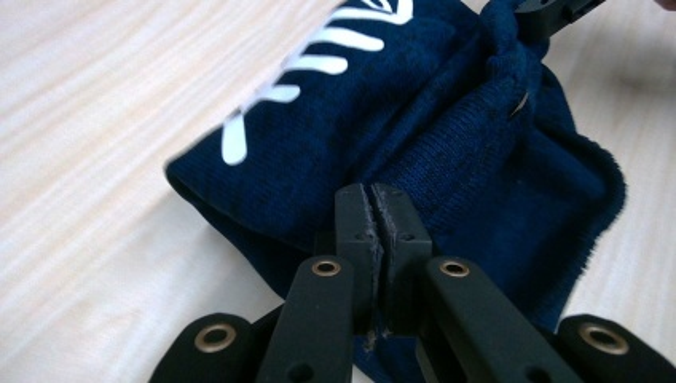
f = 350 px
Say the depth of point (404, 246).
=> around 7.6 centimeters
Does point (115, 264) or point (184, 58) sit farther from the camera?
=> point (184, 58)
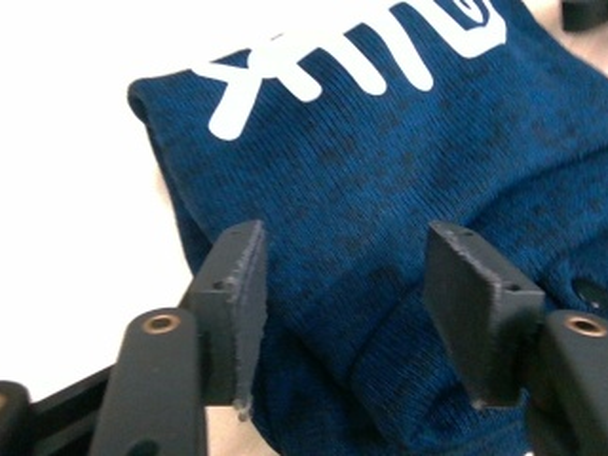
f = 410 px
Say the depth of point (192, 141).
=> around 14.3 centimeters
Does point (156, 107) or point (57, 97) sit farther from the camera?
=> point (57, 97)
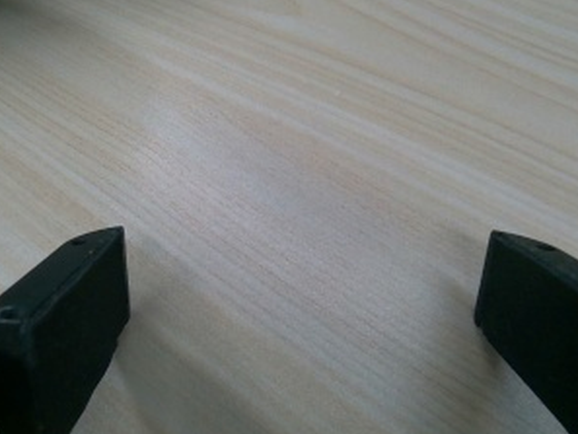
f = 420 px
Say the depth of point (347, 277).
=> around 10.9 centimeters
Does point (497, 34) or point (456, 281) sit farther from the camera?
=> point (497, 34)
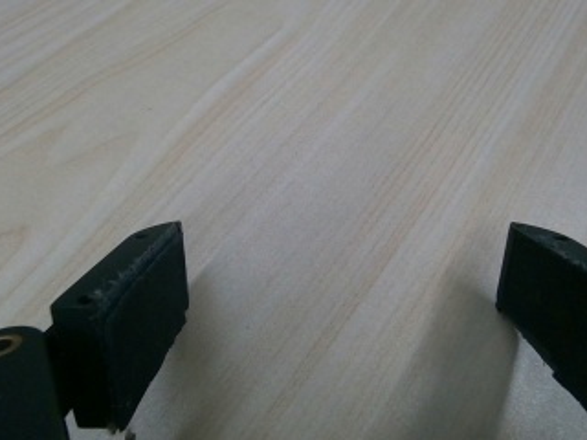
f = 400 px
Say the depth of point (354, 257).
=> around 11.0 centimeters
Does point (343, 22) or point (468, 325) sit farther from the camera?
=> point (343, 22)
